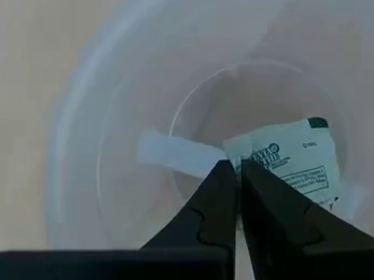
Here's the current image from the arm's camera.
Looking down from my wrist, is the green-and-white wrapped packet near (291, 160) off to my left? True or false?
false
